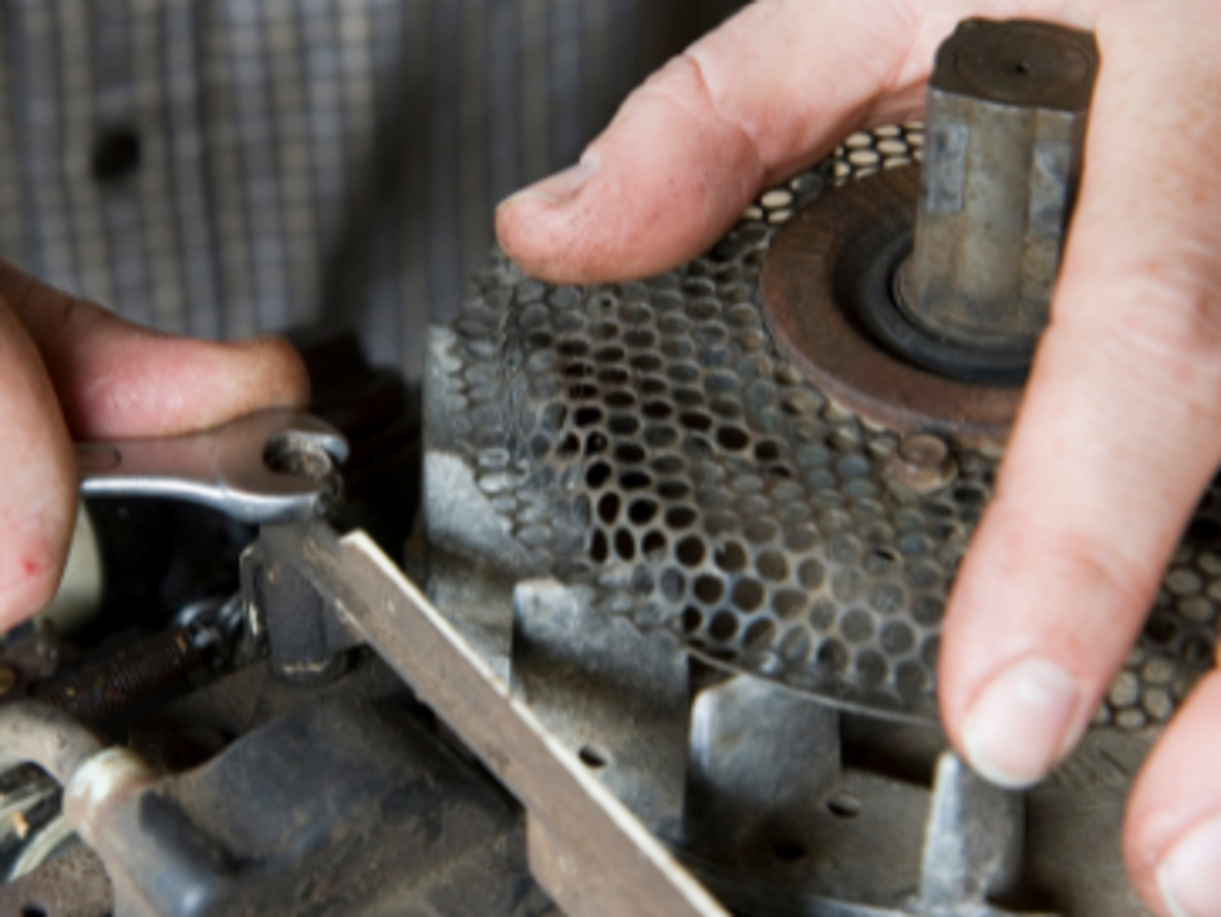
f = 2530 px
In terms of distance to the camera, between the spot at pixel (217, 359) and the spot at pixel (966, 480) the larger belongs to the spot at pixel (217, 359).
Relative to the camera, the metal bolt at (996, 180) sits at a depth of 39.0 cm.
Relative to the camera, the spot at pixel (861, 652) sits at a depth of 37.6 cm.
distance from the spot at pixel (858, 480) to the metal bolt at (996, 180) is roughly 5.1 cm
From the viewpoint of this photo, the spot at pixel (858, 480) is 38.9 cm away.
